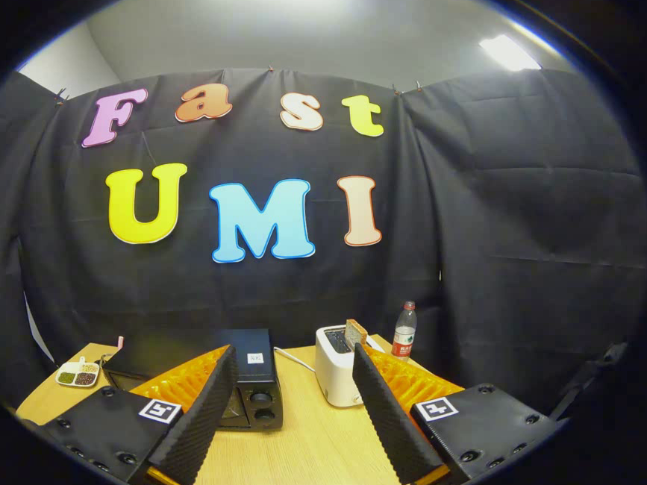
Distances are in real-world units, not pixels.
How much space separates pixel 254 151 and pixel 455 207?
33.88 inches

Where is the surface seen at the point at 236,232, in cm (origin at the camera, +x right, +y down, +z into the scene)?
(-30.9, -4.4, 83.2)

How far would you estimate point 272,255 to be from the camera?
86.9 cm

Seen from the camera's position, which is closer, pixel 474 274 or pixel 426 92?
pixel 474 274

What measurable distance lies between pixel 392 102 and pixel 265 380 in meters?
1.513

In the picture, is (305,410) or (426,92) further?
(426,92)

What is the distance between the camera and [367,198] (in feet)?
3.327

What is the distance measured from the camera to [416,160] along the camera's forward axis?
1.071 metres

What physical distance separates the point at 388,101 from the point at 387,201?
2.342 feet

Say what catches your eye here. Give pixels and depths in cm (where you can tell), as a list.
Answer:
- white toaster [335, 365]: 43.4 cm
- plastic bottle [404, 329]: 63.9 cm
- white cord [294, 359]
- black toaster oven [254, 384]: 32.6 cm
- light wooden table [300, 454]
- small white dish [78, 374]

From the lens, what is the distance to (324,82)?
3.335 ft

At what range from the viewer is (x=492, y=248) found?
775 mm

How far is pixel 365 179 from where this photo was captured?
40.10 inches

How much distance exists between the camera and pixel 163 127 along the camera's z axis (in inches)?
29.29

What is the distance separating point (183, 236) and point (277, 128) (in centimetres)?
62.7

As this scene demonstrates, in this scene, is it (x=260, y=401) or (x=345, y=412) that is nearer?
(x=260, y=401)

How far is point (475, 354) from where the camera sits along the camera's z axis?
0.720 meters

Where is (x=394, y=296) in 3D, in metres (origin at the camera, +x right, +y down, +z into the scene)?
(0.313, 0.265, 1.014)
